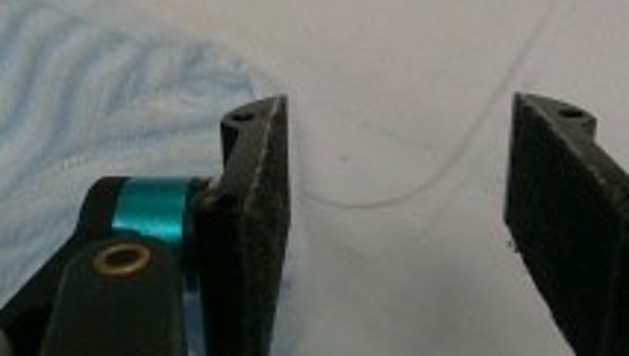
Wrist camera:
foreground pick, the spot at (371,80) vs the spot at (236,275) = spot at (236,275)
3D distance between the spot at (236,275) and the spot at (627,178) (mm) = 48
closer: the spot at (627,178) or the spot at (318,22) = spot at (627,178)
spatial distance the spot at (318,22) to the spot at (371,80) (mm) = 27
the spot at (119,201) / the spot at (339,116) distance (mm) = 93
